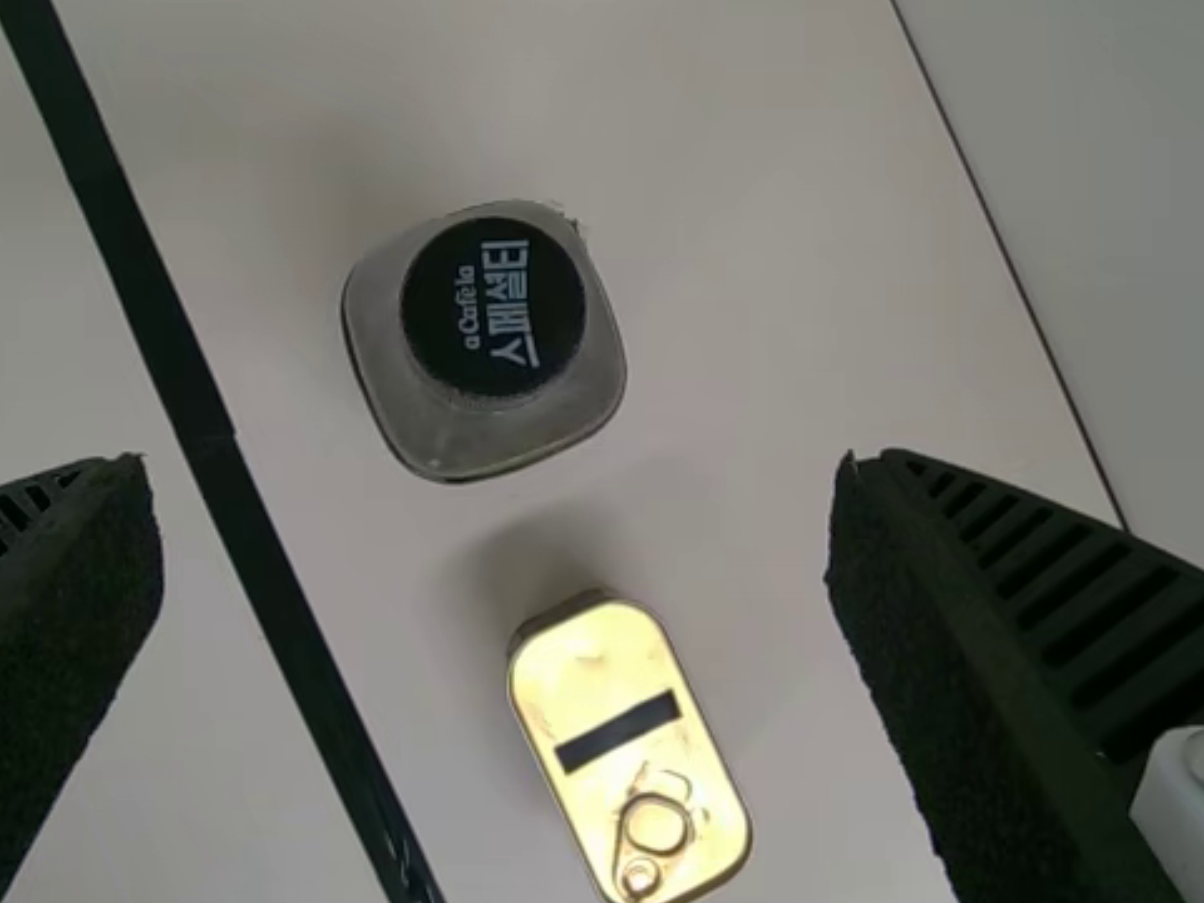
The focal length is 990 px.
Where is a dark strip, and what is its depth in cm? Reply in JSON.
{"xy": [660, 708], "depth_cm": 32.1}
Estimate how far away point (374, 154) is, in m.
0.367
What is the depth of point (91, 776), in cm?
34.2
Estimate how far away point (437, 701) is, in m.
0.358
